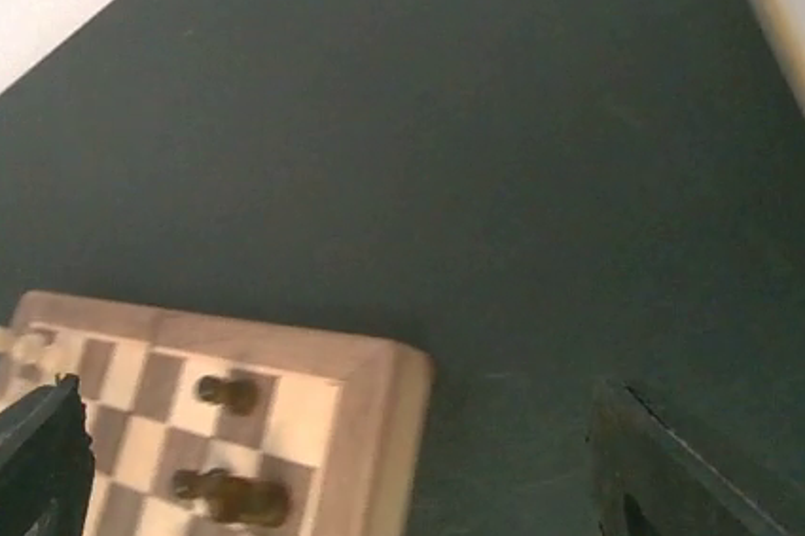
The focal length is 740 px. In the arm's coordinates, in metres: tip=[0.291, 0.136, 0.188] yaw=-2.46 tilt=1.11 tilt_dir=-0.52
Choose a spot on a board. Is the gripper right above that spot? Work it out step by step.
Board: at (334, 423)
Spot straight below the gripper: (702, 527)
Gap right in the image ≈ -0.117 m
Gap up in the image ≈ 0.041 m
Image right, in the arm's axes = (cos(yaw), sin(yaw)) = (cos(-2.46), sin(-2.46)) = (-0.777, -0.630)
Image up, in the arm's axes = (-sin(yaw), cos(yaw)) = (0.630, -0.777)
Move = gap right * image right + gap up * image up = -0.117 * (-0.777, -0.630) + 0.041 * (0.630, -0.777) = (0.117, 0.042) m
New position = tip + move = (0.291, 0.136) + (0.117, 0.042) = (0.408, 0.178) m
Distance to move = sqrt(0.117^2 + 0.042^2) = 0.124 m
Lined up (within 0.02 m)? 0.124 >= 0.02, so no
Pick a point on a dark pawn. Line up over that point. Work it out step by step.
Dark pawn: at (237, 394)
Spot straight below the gripper: (702, 527)
Gap right in the image ≈ -0.158 m
Gap up in the image ≈ 0.056 m
Image right, in the arm's axes = (cos(yaw), sin(yaw)) = (cos(-2.46), sin(-2.46)) = (-0.777, -0.630)
Image up, in the arm's axes = (-sin(yaw), cos(yaw)) = (0.630, -0.777)
Move = gap right * image right + gap up * image up = -0.158 * (-0.777, -0.630) + 0.056 * (0.630, -0.777) = (0.158, 0.056) m
New position = tip + move = (0.291, 0.136) + (0.158, 0.056) = (0.449, 0.192) m
Distance to move = sqrt(0.158^2 + 0.056^2) = 0.168 m
Lined up before the move (within 0.02 m)? 0.168 >= 0.02, so no
